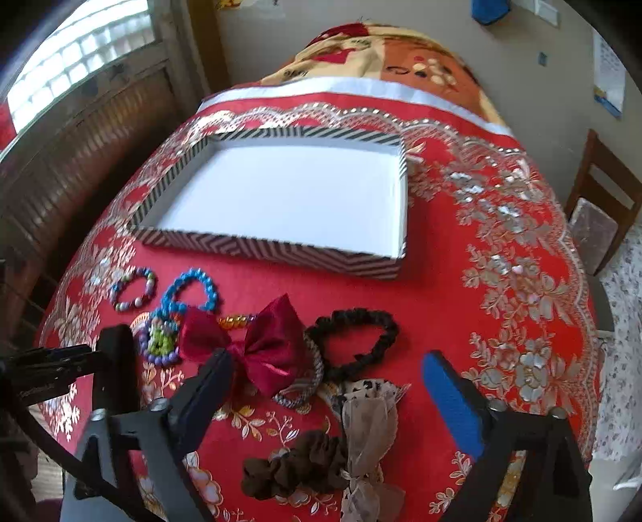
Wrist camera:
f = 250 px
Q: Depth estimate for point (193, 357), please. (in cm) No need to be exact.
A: 17
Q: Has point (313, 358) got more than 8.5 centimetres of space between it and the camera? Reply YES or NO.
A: YES.
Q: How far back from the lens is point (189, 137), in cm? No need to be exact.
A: 42
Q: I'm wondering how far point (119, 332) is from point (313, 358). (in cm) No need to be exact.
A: 20
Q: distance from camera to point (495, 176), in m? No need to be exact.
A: 0.30
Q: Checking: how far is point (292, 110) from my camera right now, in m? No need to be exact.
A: 0.37
